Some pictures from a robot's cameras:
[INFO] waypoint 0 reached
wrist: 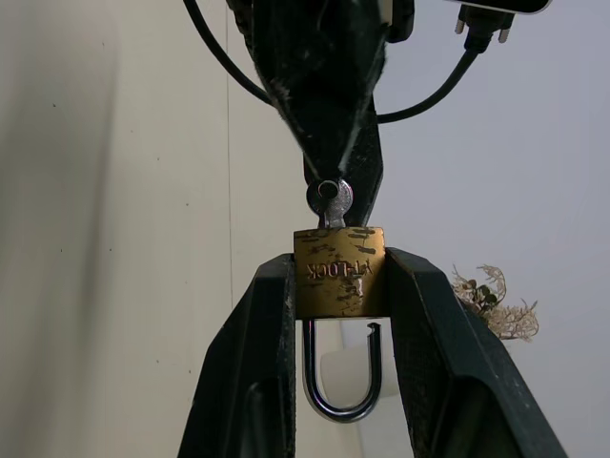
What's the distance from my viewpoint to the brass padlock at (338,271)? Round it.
I'd estimate 4 in.
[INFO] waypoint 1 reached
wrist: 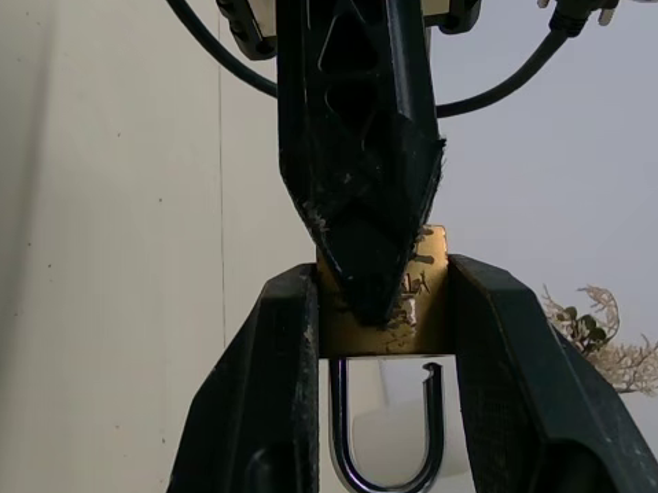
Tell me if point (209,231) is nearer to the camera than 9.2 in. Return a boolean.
false
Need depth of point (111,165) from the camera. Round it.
I'd say 11 in.
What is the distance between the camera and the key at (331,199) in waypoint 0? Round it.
The depth is 4 in.
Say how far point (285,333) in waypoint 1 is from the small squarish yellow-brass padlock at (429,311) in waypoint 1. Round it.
Estimated: 1 in.
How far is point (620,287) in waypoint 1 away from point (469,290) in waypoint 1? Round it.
26 in
